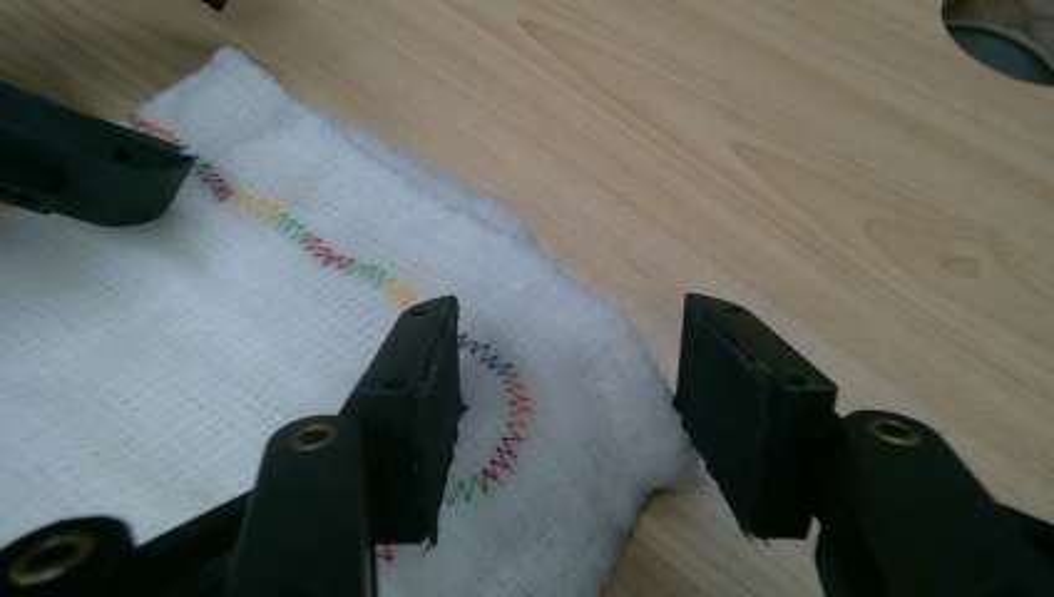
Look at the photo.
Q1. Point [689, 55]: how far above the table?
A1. Its height is 0.0cm.

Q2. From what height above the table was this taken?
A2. The camera is at 11.4cm.

